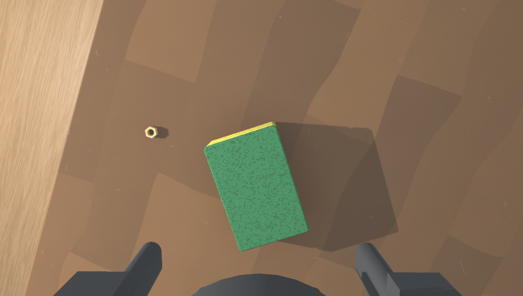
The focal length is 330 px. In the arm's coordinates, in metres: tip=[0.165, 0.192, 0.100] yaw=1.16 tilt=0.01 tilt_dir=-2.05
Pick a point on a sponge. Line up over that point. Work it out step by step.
Sponge: pixel (256, 186)
Going straight down, the gripper lands at: (260, 189)
Gap right in the image ~ -0.002 m
Gap up in the image ~ 0.002 m
Image right, in the arm's axes = (cos(yaw), sin(yaw)) = (cos(1.16), sin(1.16)) = (0.399, 0.917)
Image up, in the arm's axes = (-sin(yaw), cos(yaw)) = (-0.917, 0.399)
Move = gap right * image right + gap up * image up = -0.002 * (0.399, 0.917) + 0.002 * (-0.917, 0.399) = (-0.003, -0.001) m
New position = tip + move = (0.165, 0.192) + (-0.003, -0.001) = (0.162, 0.191) m
Length of the move = sqrt((-0.003)**2 + (-0.001)**2) = 0.003 m
Already lined up (within 0.02 m)? 0.003 < 0.02, so yes
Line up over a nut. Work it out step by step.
Nut: pixel (148, 134)
Going straight down, the gripper lands at: (260, 189)
Gap right in the image ~ -0.103 m
Gap up in the image ~ 0.042 m
Image right, in the arm's axes = (cos(yaw), sin(yaw)) = (cos(1.16), sin(1.16)) = (0.399, 0.917)
Image up, in the arm's axes = (-sin(yaw), cos(yaw)) = (-0.917, 0.399)
Move = gap right * image right + gap up * image up = -0.103 * (0.399, 0.917) + 0.042 * (-0.917, 0.399) = (-0.080, -0.078) m
New position = tip + move = (0.165, 0.192) + (-0.080, -0.078) = (0.085, 0.114) m
Length of the move = sqrt((-0.080)**2 + (-0.078)**2) = 0.112 m
Already lined up (within 0.02 m)? 0.112 >= 0.02, so no
